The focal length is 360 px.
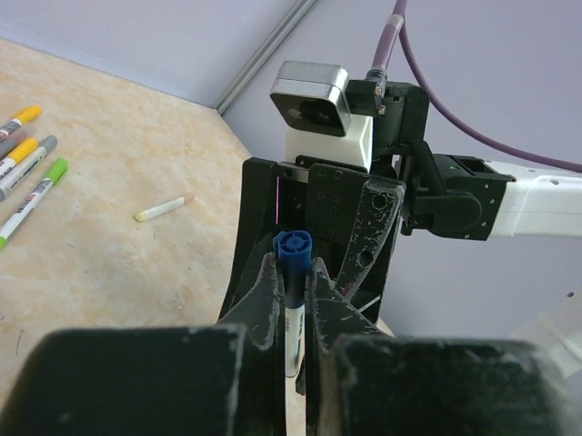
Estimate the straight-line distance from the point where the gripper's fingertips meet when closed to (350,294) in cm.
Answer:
6.4

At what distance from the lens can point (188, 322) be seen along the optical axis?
1.230 ft

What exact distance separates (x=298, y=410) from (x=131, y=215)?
0.30 metres

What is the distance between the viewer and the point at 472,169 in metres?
0.32

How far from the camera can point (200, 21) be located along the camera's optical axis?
68.7cm

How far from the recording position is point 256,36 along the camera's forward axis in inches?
32.18

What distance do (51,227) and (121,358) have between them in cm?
36.9

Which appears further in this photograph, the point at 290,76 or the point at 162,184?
the point at 162,184

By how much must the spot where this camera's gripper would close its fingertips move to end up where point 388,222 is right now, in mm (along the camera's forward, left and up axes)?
(49, -51, 17)

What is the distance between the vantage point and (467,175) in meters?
0.28

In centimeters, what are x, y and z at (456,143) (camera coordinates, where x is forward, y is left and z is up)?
(70.8, -32.3, 15.0)

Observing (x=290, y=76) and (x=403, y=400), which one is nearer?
(x=403, y=400)

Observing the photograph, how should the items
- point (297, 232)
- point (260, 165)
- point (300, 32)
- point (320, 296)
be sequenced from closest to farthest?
1. point (320, 296)
2. point (297, 232)
3. point (260, 165)
4. point (300, 32)

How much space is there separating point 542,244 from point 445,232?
1.678 feet

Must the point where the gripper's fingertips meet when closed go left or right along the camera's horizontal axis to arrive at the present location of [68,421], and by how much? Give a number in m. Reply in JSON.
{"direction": "left", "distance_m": 0.020}

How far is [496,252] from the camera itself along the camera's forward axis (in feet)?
2.29

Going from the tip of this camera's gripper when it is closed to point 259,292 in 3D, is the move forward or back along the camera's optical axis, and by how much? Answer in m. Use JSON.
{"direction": "back", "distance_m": 0.049}

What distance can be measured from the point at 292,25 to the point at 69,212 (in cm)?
68.2

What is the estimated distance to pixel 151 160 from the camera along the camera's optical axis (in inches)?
20.87

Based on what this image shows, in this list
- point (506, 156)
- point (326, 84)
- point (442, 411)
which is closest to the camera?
point (442, 411)

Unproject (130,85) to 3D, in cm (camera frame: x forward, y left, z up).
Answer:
(64.3, 30.1, 24.2)

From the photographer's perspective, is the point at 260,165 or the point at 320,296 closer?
the point at 320,296

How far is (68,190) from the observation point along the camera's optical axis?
1.239 ft

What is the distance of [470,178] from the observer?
280 mm

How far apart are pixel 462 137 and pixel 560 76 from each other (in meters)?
0.18

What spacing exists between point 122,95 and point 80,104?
11.3cm

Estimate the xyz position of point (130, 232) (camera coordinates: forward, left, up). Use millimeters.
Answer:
(401, 187, -16)
